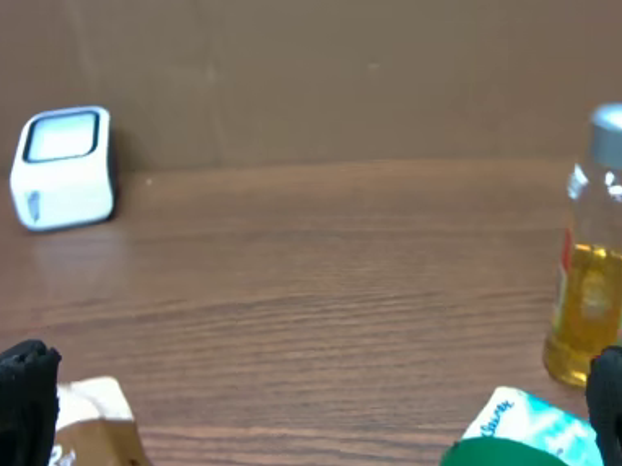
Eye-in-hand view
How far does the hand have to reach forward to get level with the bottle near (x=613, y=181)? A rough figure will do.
Moving straight along its axis, the tool tip reaches the level of the bottle near (x=613, y=181) after 17cm.
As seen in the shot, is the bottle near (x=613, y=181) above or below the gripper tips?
The bottle near (x=613, y=181) appears above the gripper tips in the shot.
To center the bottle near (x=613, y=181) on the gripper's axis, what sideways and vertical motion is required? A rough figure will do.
In the gripper's frame, pointing the fingers straight at the bottle near (x=613, y=181) calls for a shift of 14cm to the right and 4cm down.
